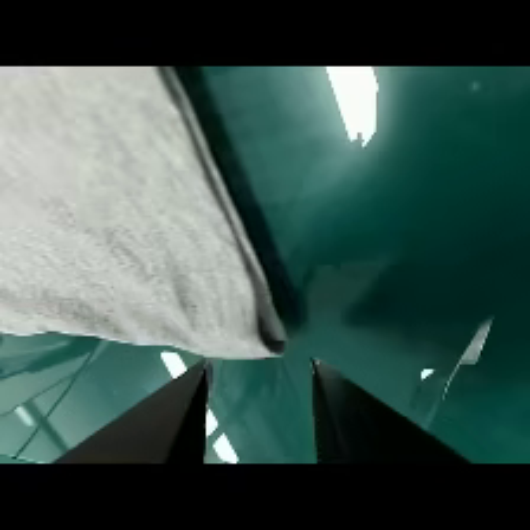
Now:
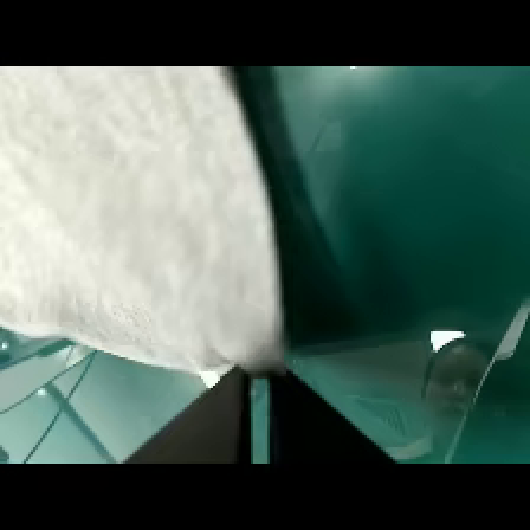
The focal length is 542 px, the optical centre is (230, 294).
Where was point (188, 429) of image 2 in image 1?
on the gripper
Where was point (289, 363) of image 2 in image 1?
moved
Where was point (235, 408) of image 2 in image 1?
on the gripper
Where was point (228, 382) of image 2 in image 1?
on the gripper
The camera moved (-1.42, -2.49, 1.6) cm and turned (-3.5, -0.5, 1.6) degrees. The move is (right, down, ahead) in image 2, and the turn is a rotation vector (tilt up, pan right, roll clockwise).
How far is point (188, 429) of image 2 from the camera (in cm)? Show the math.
Same point in image 1: it moves with the camera, so can't triangulate
Depth by eye: about 11.7 cm
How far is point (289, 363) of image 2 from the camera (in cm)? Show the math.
Same point in image 1: it moved, so can't triangulate
Depth by eye: about 16.8 cm
